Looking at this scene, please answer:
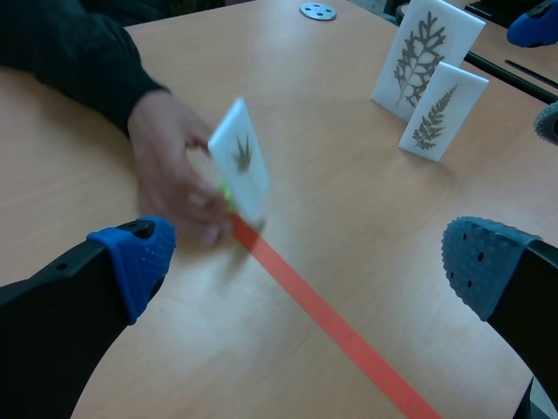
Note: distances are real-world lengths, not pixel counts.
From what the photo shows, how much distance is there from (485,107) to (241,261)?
0.491 meters

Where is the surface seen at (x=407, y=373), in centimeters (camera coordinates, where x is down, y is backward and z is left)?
(12.3, -26.7, -9.8)

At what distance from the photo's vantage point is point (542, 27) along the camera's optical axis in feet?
0.727

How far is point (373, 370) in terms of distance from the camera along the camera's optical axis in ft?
0.867

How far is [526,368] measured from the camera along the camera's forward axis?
0.283 metres

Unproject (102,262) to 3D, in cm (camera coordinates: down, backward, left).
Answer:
(1.1, -8.3, 4.4)

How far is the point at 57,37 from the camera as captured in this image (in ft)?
1.111

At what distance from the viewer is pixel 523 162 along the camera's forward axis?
18.59 inches

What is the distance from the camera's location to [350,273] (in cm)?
31.6

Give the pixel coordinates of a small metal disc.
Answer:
(318, 10)

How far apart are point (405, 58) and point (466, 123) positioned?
15.0 cm

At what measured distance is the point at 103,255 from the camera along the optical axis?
3.25 inches

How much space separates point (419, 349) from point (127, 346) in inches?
9.04

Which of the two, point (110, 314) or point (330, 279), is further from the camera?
point (330, 279)

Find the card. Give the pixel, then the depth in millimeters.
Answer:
(240,159), 268 millimeters

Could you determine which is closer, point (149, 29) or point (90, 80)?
point (90, 80)

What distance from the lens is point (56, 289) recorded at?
0.069 meters

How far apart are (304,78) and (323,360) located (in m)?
0.412

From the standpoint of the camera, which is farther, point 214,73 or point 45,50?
point 214,73
